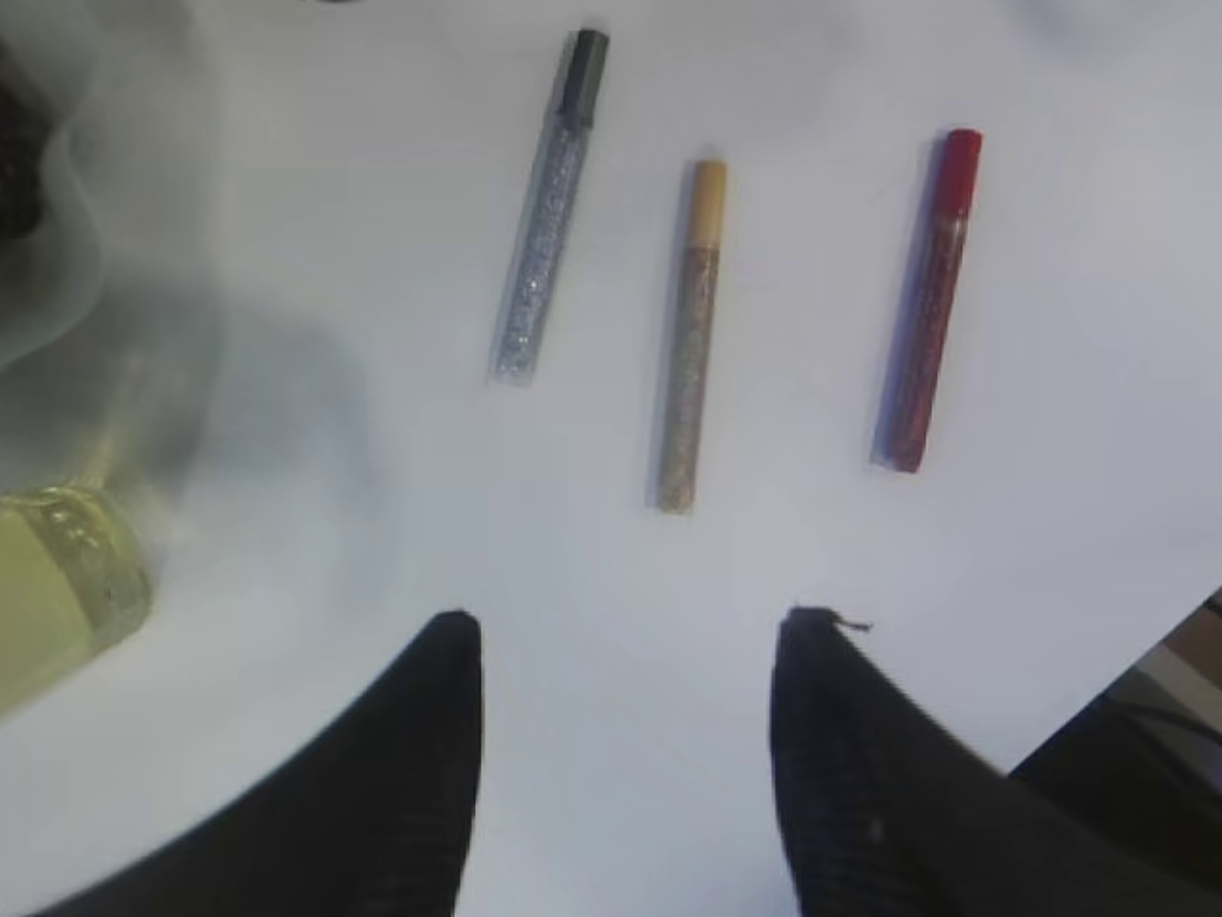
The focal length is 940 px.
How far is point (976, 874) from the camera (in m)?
0.066
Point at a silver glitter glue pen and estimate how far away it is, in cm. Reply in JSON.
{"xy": [566, 132], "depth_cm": 33.8}
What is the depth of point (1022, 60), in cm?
36.3
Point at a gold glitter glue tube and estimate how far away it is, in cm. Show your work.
Position in the image: (697, 285)
Endpoints: (673, 513), (710, 162)
Apparent size = √((710 - 673)² + (513 - 162)²) = 353 px
Real size ≈ 12.9 cm
Distance = focal length × real size / apparent size = 940 × 12.9 / 353 = 34.4 cm
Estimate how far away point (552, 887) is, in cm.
35.4
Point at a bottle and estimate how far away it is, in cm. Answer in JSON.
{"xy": [73, 577], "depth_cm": 28.7}
